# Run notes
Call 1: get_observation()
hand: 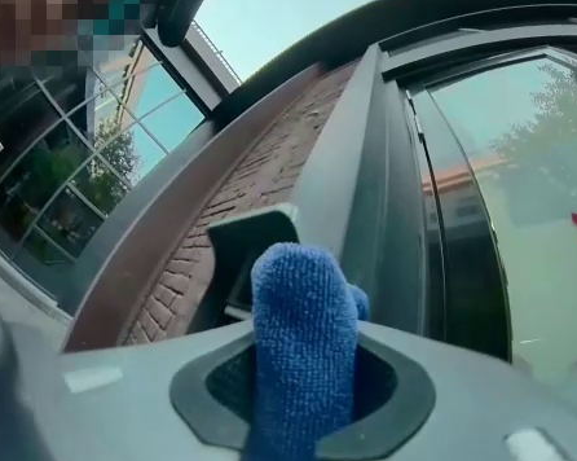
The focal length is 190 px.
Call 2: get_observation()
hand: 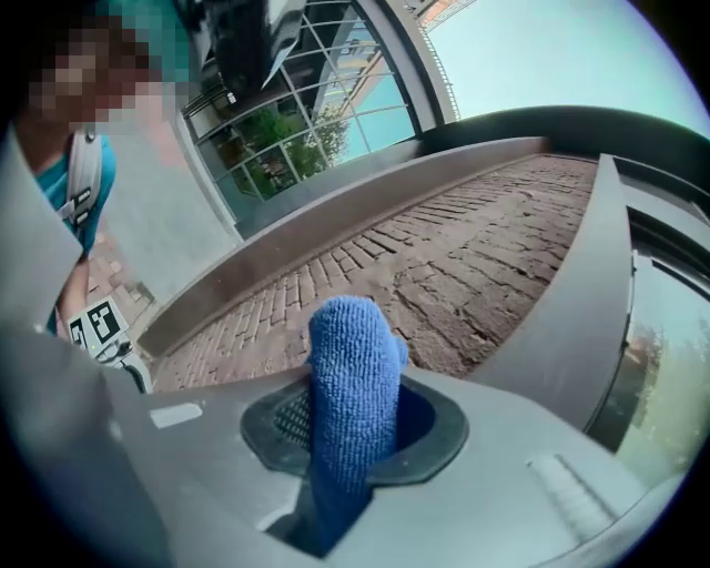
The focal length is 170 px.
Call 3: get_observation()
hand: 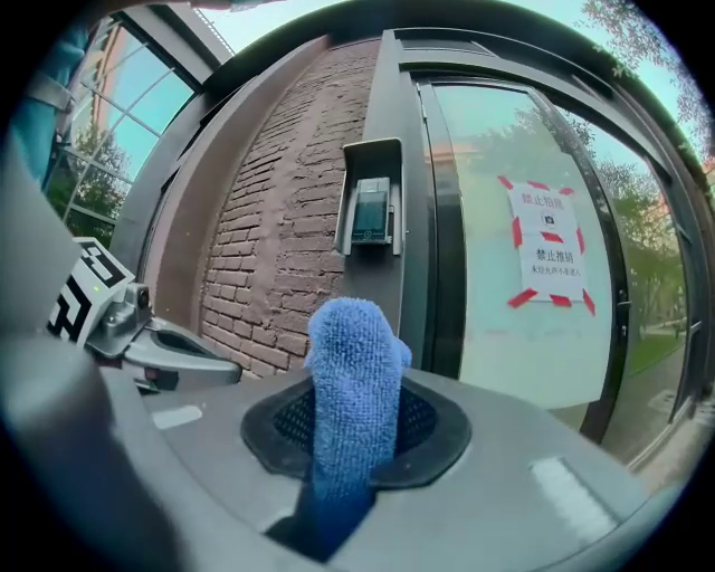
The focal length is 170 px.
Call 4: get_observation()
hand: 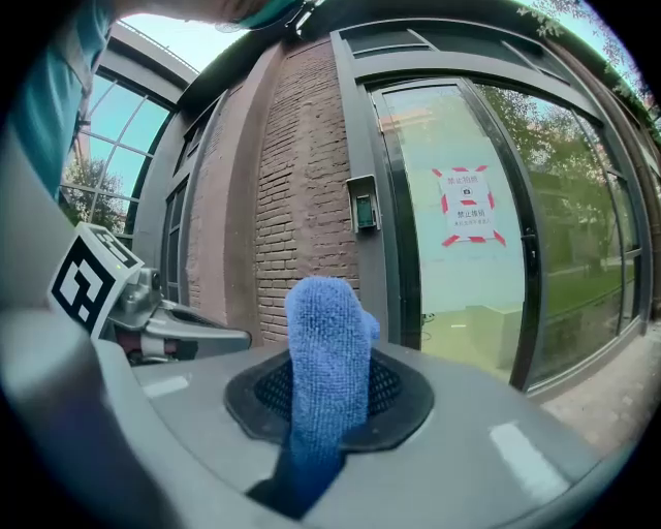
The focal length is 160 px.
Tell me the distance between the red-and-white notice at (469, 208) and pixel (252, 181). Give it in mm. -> 1542 mm
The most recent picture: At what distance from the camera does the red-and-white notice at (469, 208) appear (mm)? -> 664 mm
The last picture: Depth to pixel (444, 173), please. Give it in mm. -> 720 mm
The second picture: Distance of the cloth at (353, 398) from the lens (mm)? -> 60 mm
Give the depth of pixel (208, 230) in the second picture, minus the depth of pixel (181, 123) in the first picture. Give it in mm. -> -1688 mm
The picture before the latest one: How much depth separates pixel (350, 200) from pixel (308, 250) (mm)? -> 176 mm
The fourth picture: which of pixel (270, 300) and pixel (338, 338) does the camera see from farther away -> Pixel (270, 300)
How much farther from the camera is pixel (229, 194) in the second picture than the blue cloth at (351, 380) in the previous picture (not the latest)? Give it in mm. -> 3082 mm
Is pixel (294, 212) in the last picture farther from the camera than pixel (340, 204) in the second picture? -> Yes
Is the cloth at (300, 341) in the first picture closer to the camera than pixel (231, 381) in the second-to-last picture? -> Yes
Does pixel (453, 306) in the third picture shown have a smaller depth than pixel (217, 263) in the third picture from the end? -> Yes
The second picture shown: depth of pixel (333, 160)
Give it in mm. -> 3498 mm
